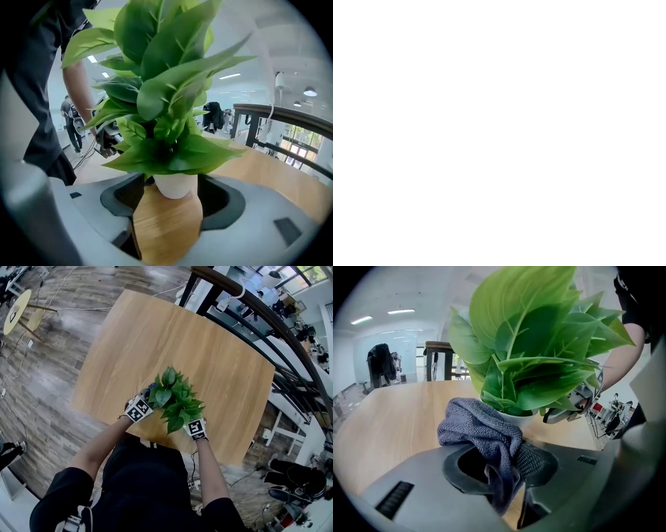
From where this photo was taken, how far away is pixel (111, 124)? Report lengths in inches. Answer in JSON.

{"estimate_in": 6.5}

